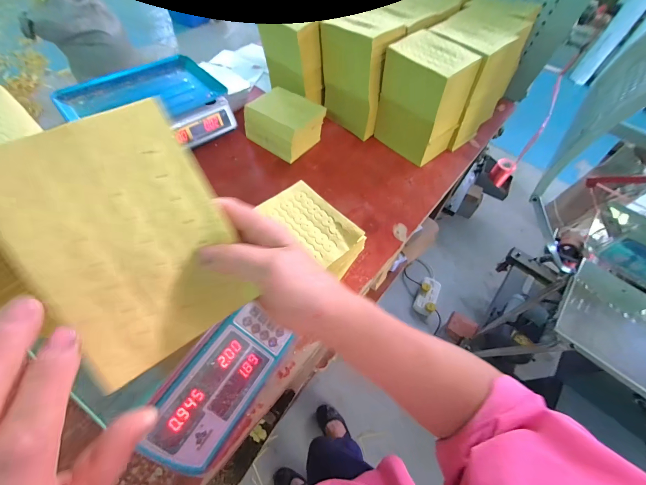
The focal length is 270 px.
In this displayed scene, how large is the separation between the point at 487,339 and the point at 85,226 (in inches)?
48.74

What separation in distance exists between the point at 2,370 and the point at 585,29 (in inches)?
62.74

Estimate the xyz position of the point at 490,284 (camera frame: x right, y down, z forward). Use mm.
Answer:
(936, 233, 1531)

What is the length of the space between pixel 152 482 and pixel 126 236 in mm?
376

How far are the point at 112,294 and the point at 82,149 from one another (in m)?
0.097

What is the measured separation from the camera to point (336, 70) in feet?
2.291

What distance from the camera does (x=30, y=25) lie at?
1585mm

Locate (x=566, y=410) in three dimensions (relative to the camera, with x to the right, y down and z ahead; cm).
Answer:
(83.2, 57.2, 93.4)

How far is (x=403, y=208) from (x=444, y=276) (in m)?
1.042

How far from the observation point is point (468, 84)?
58.6 centimetres

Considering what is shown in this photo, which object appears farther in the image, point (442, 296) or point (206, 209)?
point (442, 296)

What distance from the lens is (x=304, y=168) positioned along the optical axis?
0.683 metres

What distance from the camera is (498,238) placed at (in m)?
1.495

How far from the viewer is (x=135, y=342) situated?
187 mm

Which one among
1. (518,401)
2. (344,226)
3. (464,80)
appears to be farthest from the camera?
(464,80)

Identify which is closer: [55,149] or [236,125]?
[55,149]

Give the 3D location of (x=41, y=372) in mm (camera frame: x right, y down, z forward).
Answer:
(-126, 58, 123)

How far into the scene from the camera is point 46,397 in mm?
121

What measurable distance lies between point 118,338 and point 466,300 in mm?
1581

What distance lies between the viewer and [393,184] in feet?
2.163

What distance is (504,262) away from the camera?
1382 millimetres

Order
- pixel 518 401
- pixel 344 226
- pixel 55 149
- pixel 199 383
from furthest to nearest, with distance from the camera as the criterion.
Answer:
pixel 344 226, pixel 199 383, pixel 518 401, pixel 55 149
